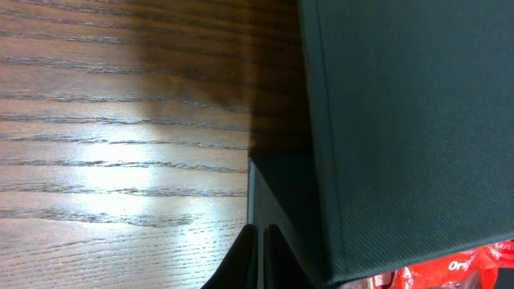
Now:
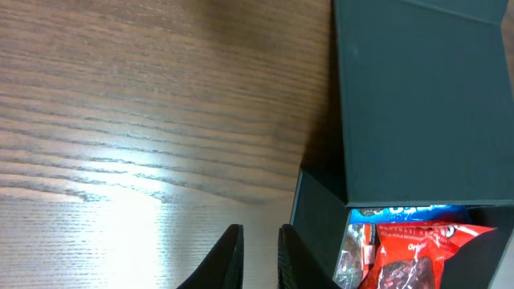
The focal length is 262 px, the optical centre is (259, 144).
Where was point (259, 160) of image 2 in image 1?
[161, 149]
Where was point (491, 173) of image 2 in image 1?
out of view
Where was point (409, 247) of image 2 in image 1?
[452, 266]
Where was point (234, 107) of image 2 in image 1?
[64, 42]
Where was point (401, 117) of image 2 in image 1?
[463, 24]
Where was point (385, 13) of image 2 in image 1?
out of view
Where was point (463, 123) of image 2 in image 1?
out of view
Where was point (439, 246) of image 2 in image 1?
[497, 255]
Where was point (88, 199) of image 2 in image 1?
out of view
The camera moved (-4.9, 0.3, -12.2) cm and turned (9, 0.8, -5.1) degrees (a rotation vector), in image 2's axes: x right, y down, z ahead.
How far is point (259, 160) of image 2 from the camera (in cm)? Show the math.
Match in image 1: (161, 149)
Lens distortion: small
Corrected for the turn = (161, 149) rotated by (-9, -0.8, 5.1) degrees = (154, 182)
Shift in x = 154 − 259 = -105 px
Pixels from centre = 154 − 259 = -105 px
Depth = (focal length × move right − pixels from centre × move ahead) / shift = (262 × (-4.9) − (-105) × (-12.2)) / (-105) = (-1283.8 − 1281) / (-105) = -2564.8 / (-105) = 24.4 cm
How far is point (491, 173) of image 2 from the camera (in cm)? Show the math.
Match in image 1: out of view, so can't triangulate
Estimated depth ≈ 22.5 cm
